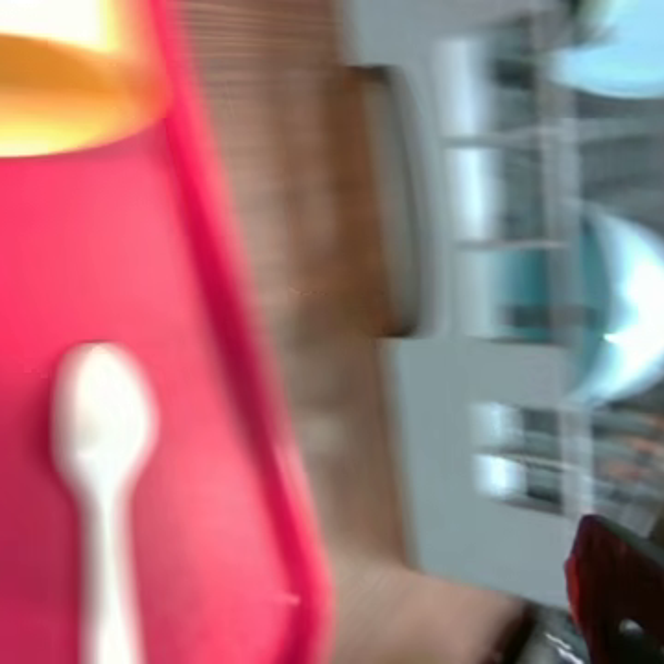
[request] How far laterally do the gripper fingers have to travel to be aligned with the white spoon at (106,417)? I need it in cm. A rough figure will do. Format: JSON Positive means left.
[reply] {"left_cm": 6}
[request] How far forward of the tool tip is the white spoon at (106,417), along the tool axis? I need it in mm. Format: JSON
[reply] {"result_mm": 102}
